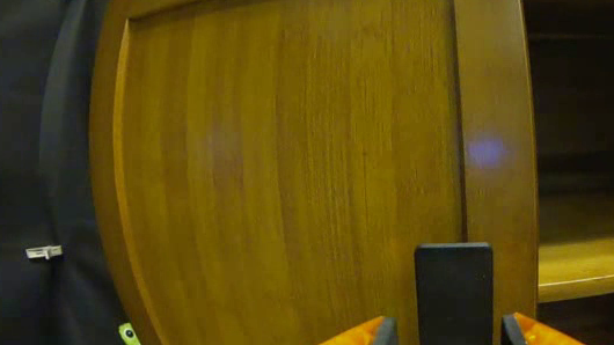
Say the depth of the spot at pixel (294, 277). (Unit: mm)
196 millimetres
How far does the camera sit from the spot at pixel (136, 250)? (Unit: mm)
238 millimetres
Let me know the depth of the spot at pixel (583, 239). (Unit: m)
0.199 metres
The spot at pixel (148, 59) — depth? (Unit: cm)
22.1 centimetres
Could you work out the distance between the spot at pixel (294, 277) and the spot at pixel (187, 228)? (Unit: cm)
7.5 centimetres
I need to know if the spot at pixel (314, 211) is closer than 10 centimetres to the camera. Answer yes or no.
No
